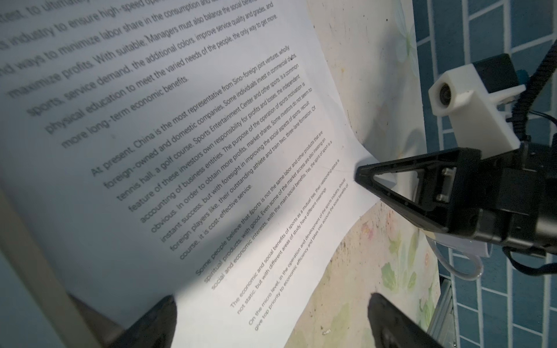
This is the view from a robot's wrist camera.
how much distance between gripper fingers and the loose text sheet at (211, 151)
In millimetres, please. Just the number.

79

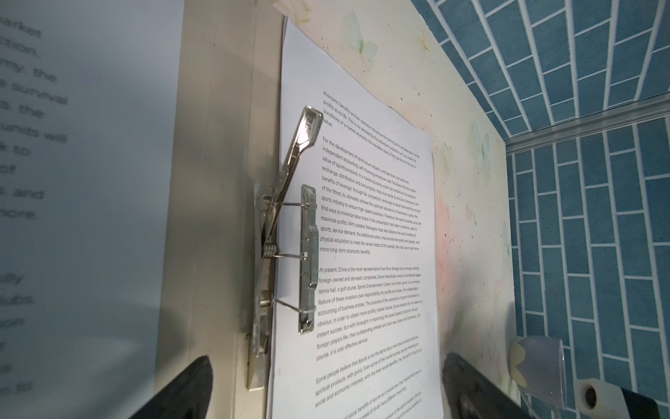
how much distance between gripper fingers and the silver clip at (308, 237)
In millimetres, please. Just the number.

53

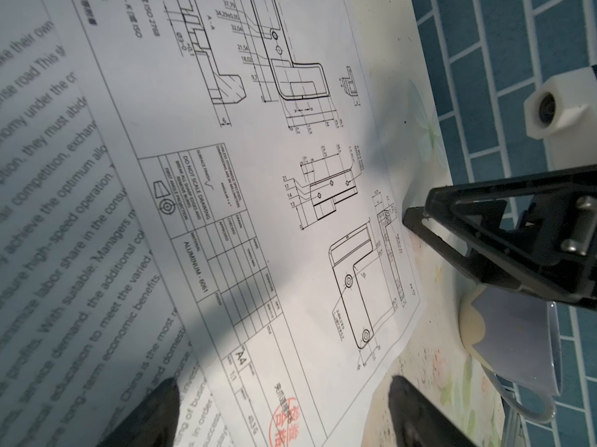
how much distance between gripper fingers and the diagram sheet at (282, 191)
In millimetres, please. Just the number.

88

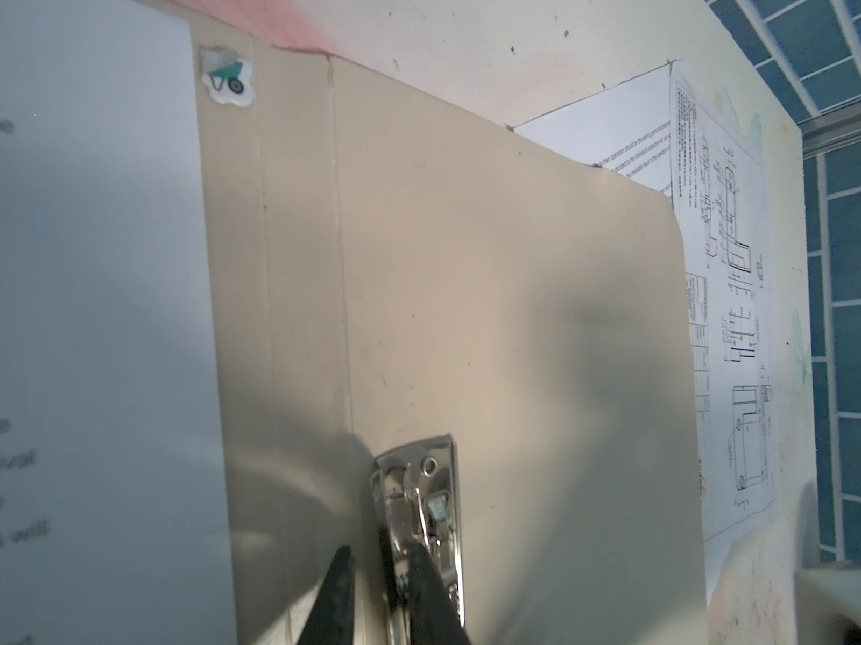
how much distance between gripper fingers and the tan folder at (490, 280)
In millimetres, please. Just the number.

93

